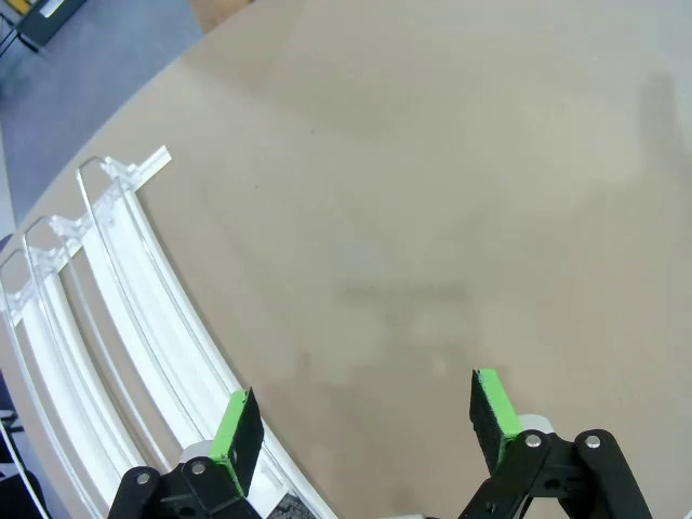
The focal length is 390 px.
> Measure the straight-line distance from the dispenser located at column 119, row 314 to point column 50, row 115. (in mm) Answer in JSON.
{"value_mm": 1783}
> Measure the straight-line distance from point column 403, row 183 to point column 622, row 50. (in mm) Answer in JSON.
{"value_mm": 244}
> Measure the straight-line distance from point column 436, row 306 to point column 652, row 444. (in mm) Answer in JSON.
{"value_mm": 198}
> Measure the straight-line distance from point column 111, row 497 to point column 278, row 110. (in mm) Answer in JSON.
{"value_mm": 348}
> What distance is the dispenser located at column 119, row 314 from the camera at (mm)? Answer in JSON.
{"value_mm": 269}
